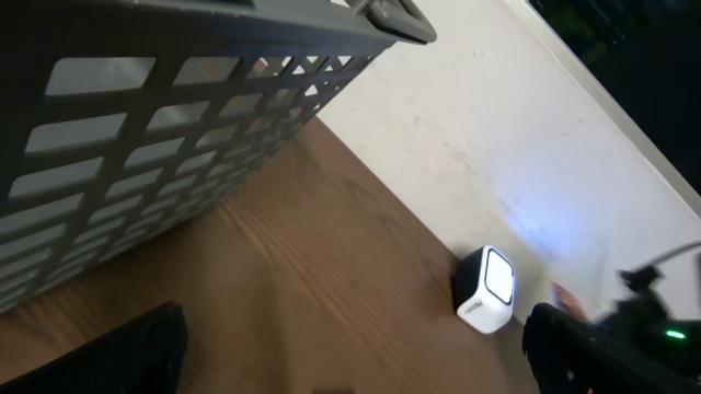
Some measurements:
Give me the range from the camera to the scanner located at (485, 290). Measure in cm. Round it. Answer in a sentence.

The camera is 56 centimeters from the scanner located at (485, 290).

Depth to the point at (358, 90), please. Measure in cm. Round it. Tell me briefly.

63 centimeters or so.

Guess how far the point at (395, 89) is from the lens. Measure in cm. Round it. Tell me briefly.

Maybe 61 centimeters.

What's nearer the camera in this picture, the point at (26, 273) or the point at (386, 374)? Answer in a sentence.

The point at (26, 273) is nearer.

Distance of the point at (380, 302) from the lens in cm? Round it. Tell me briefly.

Maybe 47 centimeters.

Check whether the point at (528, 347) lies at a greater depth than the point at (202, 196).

No.

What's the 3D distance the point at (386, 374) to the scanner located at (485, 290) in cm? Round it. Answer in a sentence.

It comes to 24 centimeters.

